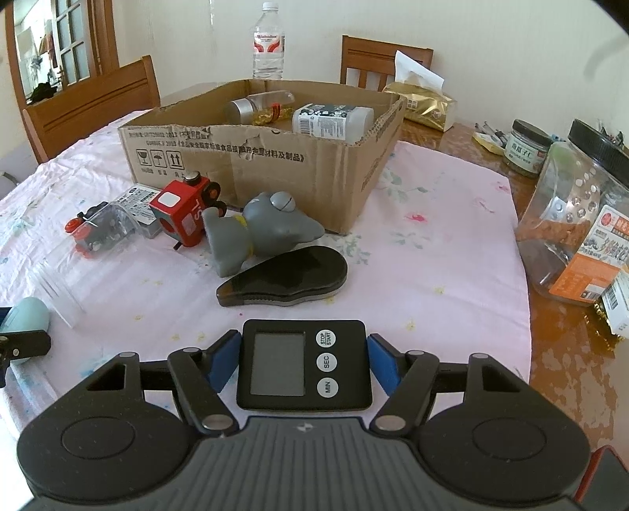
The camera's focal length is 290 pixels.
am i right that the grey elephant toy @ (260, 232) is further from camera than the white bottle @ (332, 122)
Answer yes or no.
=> no
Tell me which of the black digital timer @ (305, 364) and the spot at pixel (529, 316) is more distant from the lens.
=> It's the spot at pixel (529, 316).
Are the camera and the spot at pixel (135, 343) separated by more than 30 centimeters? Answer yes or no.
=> no
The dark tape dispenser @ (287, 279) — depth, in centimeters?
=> Approximately 18.4 centimeters.
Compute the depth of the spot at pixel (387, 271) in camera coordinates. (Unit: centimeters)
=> I'd say 20.4 centimeters.
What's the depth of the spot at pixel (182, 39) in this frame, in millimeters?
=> 1206 millimeters or so.
